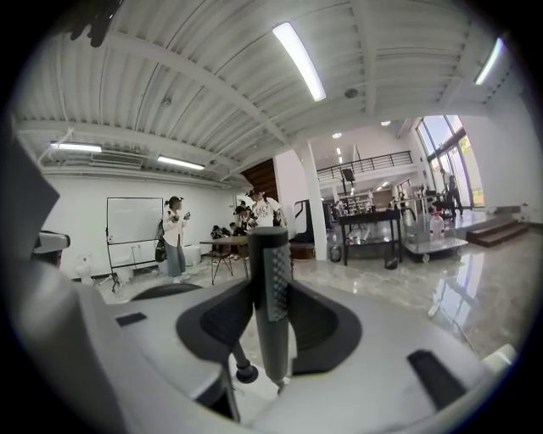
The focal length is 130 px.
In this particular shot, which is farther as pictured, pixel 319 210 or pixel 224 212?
pixel 224 212

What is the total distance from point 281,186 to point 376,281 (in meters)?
2.789

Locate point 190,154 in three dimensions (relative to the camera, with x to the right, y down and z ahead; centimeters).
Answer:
(-211.6, -159.9, 281.5)

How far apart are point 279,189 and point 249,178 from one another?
1785 mm

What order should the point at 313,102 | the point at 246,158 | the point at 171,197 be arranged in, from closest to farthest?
the point at 313,102, the point at 171,197, the point at 246,158

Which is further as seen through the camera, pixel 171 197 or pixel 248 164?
pixel 248 164

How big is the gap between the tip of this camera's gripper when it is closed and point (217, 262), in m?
3.612

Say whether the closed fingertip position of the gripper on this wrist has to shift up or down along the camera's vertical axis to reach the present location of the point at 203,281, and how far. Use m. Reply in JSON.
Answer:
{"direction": "down", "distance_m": 1.158}

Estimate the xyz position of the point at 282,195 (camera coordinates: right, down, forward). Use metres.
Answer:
(0.291, -0.530, 3.255)

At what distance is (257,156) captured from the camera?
129.31 inches

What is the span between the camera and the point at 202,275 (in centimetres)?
235.2

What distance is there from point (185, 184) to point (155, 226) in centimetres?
206.3

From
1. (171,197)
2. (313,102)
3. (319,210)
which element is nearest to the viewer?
(313,102)

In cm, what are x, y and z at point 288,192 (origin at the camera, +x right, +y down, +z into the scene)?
(48.0, -64.5, 350.5)

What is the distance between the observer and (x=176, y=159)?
237.4 centimetres

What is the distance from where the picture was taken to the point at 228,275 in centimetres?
231.0

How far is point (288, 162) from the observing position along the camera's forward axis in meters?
3.822

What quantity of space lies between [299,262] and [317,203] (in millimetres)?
1306

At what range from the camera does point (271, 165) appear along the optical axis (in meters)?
3.864

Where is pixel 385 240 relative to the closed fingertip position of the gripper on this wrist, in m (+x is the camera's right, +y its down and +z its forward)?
(1.960, 0.367, 1.634)

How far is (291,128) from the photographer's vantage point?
8.300 feet

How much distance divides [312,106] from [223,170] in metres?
3.153

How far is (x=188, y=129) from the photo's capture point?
198.2cm

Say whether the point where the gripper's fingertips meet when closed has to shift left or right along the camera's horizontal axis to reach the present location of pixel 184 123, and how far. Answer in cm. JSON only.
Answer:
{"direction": "left", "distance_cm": 162.4}

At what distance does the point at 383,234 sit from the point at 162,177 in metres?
5.487

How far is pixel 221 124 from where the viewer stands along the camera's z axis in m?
2.097

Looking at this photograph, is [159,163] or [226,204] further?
[226,204]
